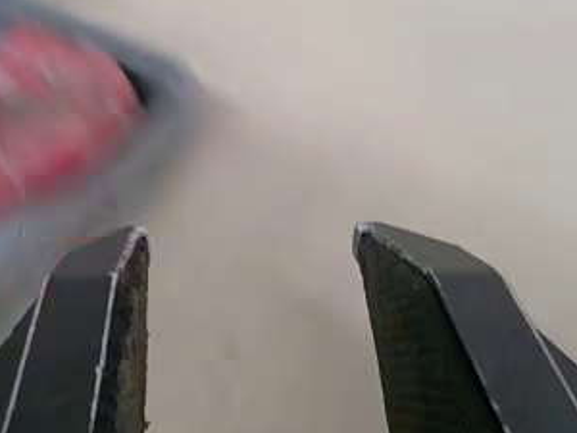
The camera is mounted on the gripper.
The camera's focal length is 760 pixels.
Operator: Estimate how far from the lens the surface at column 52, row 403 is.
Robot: 6.0cm
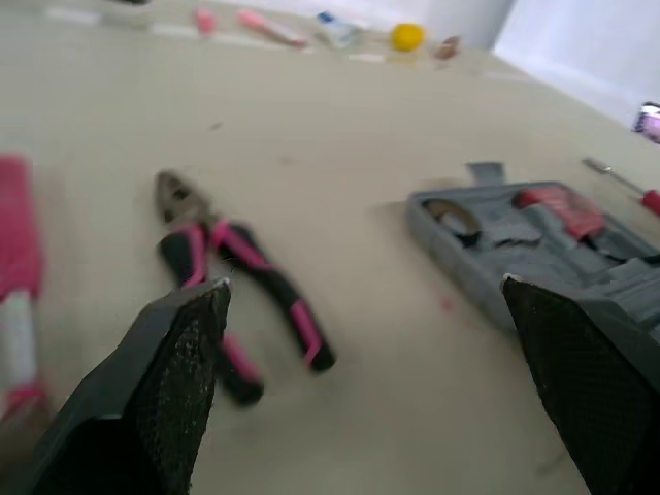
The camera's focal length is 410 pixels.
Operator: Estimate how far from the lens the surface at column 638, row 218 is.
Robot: 39.4cm
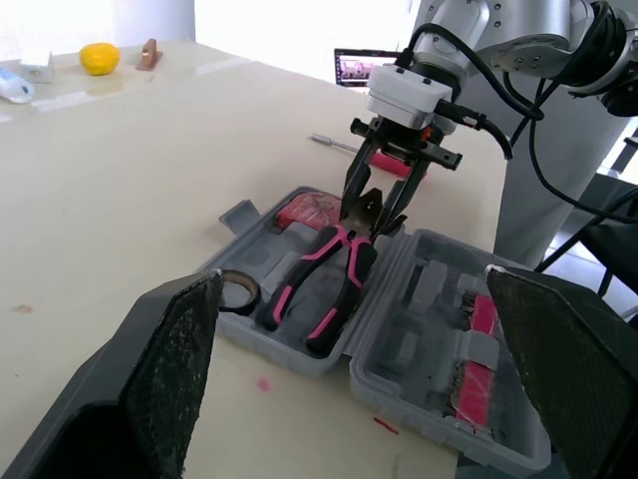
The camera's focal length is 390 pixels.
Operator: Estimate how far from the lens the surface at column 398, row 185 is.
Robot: 31.1cm
